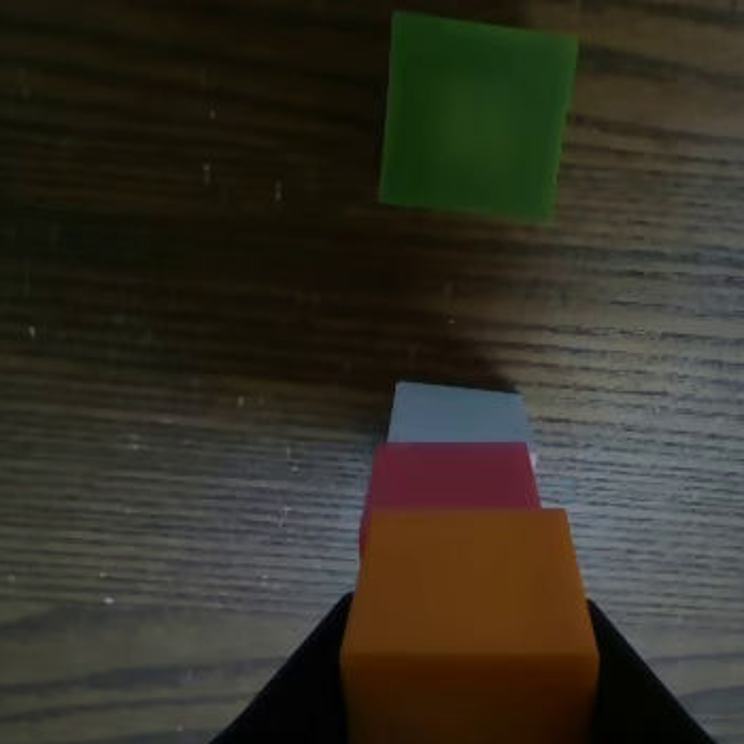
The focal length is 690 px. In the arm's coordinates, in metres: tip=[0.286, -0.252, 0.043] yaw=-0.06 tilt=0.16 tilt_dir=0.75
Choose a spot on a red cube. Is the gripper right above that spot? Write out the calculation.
Red cube: pixel (449, 479)
Going straight down, the gripper lands at: (460, 639)
Offset right in the picture ≈ -0.001 m
Offset up in the picture ≈ 0.015 m
Picture right, in the arm's axes = (cos(yaw), sin(yaw)) = (cos(-0.06), sin(-0.06)) = (0.998, -0.060)
Picture up, in the arm's axes = (-sin(yaw), cos(yaw)) = (0.060, 0.998)
Move = offset right * picture right + offset up * picture up = -0.001 * (0.998, -0.060) + 0.015 * (0.060, 0.998) = (0.000, 0.015) m
Goal = tip + move = (0.286, -0.252) + (0.000, 0.015) = (0.286, -0.237) m
Distance to move = sqrt(0.000^2 + 0.015^2) = 0.015 m
Lined up (within 0.02 m)? 0.015 < 0.02, so yes
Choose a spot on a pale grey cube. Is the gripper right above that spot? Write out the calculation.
Pale grey cube: pixel (455, 411)
Going straight down, the gripper lands at: (460, 639)
Offset right in the picture ≈ 0.001 m
Offset up in the picture ≈ 0.015 m
Picture right, in the arm's axes = (cos(yaw), sin(yaw)) = (cos(-0.06), sin(-0.06)) = (0.998, -0.060)
Picture up, in the arm's axes = (-sin(yaw), cos(yaw)) = (0.060, 0.998)
Move = offset right * picture right + offset up * picture up = 0.001 * (0.998, -0.060) + 0.015 * (0.060, 0.998) = (0.002, 0.015) m
Goal = tip + move = (0.286, -0.252) + (0.002, 0.015) = (0.288, -0.237) m
Distance to move = sqrt(0.002^2 + 0.015^2) = 0.015 m
Lined up (within 0.02 m)? 0.015 < 0.02, so yes
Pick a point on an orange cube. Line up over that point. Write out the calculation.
Orange cube: pixel (470, 626)
Going straight down, the gripper lands at: (460, 639)
Offset right in the picture ≈ 0.000 m
Offset up in the picture ≈ 0.015 m
Picture right, in the arm's axes = (cos(yaw), sin(yaw)) = (cos(-0.06), sin(-0.06)) = (0.998, -0.060)
Picture up, in the arm's axes = (-sin(yaw), cos(yaw)) = (0.060, 0.998)
Move = offset right * picture right + offset up * picture up = 0.000 * (0.998, -0.060) + 0.015 * (0.060, 0.998) = (0.001, 0.015) m
Goal = tip + move = (0.286, -0.252) + (0.001, 0.015) = (0.287, -0.237) m
Distance to move = sqrt(0.001^2 + 0.015^2) = 0.015 m
Lined up to begin with (within 0.02 m)? 0.015 < 0.02, so yes
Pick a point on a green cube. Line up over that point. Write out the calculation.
Green cube: pixel (479, 115)
Going straight down, the gripper lands at: (460, 639)
Offset right in the picture ≈ 0.005 m
Offset up in the picture ≈ 0.068 m
Picture right, in the arm's axes = (cos(yaw), sin(yaw)) = (cos(-0.06), sin(-0.06)) = (0.998, -0.060)
Picture up, in the arm's axes = (-sin(yaw), cos(yaw)) = (0.060, 0.998)
Move = offset right * picture right + offset up * picture up = 0.005 * (0.998, -0.060) + 0.068 * (0.060, 0.998) = (0.009, 0.068) m
Goal = tip + move = (0.286, -0.252) + (0.009, 0.068) = (0.295, -0.184) m
Distance to move = sqrt(0.009^2 + 0.068^2) = 0.069 m
Lined up to begin with (within 0.02 m)? 0.069 >= 0.02, so no
